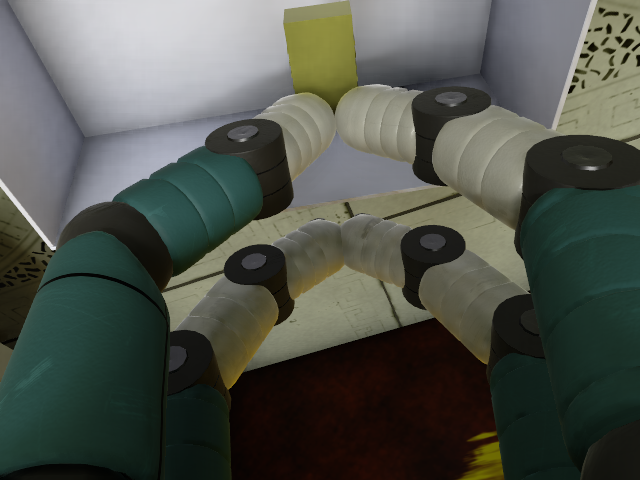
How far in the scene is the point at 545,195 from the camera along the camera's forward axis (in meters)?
0.07

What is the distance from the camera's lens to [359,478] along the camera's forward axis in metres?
0.35

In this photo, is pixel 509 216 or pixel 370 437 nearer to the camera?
pixel 509 216

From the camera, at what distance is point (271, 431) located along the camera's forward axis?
38.9cm

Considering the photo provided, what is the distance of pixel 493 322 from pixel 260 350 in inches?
12.75

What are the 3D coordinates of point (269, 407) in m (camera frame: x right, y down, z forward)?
(-0.041, 0.134, 0.402)

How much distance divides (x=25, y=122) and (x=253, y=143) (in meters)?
0.13

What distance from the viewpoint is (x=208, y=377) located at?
0.10 metres

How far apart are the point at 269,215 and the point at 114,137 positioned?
155mm

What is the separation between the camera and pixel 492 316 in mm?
105

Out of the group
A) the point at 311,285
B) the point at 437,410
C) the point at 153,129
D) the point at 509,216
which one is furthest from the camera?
the point at 437,410

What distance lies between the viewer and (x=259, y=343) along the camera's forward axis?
0.12 m

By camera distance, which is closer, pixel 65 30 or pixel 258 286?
pixel 258 286

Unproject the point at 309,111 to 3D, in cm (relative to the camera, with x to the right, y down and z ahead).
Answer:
(-0.2, -2.9, 11.4)

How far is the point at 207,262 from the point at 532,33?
0.716ft

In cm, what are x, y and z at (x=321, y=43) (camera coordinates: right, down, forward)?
(0.0, -4.6, 11.6)

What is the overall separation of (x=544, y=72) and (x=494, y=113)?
9.8 cm

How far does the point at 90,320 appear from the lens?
0.06 metres

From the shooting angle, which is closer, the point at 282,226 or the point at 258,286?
the point at 258,286

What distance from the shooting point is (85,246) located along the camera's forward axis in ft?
0.24

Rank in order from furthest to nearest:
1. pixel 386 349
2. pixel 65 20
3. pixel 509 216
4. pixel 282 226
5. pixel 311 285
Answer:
pixel 386 349, pixel 282 226, pixel 65 20, pixel 311 285, pixel 509 216

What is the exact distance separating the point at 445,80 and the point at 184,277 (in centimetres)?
19.8

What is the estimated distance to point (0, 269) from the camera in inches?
11.61
